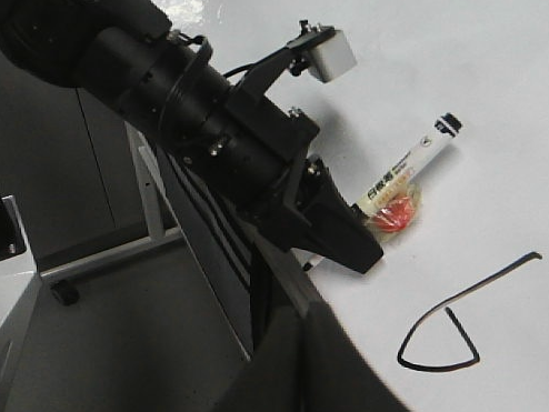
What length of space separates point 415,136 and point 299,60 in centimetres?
9.7

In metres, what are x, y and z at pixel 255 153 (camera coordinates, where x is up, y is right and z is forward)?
(0.030, -0.011, 0.313)

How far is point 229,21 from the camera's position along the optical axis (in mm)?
526

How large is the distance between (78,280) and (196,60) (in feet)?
4.102

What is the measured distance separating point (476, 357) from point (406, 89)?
0.608 feet

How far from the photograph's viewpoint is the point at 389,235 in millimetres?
349

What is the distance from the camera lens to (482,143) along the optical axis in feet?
1.091

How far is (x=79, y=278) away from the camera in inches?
56.28

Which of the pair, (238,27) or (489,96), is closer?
(489,96)

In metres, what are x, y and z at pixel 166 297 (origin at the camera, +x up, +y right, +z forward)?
(-0.229, -0.271, 1.391)

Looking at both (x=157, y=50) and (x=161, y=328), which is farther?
(x=161, y=328)

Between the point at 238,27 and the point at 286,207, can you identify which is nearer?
the point at 286,207

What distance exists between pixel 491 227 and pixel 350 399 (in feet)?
0.876

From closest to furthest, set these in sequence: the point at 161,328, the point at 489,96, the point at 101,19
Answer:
the point at 101,19
the point at 489,96
the point at 161,328

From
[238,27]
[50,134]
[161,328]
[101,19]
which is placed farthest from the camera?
[161,328]

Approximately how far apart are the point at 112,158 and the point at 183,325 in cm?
43.3

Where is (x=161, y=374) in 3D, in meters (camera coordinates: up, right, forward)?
(-0.381, -0.253, 1.256)

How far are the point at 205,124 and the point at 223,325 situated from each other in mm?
1082

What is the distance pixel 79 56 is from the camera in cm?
30.1

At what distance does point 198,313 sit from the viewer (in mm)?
1357

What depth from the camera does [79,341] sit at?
1.322 m

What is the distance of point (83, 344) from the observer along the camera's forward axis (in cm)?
131.5

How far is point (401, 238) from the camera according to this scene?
34.7 cm
